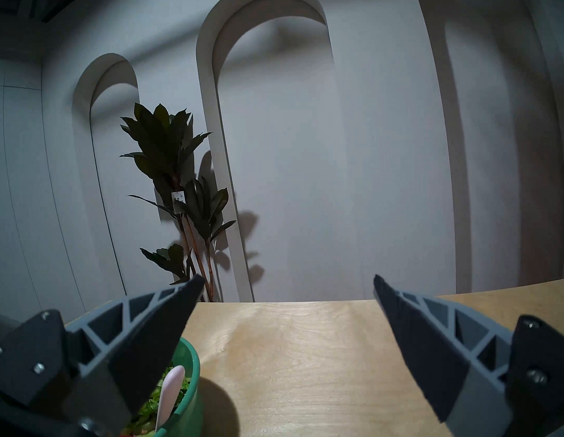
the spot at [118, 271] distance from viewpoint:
85.8 inches.
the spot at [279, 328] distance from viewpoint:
16.9 inches.
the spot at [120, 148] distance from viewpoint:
76.9 inches.
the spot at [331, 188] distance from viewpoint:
61.1 inches.
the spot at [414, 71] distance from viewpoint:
45.1 inches.
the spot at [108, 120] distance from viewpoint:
76.6 inches.
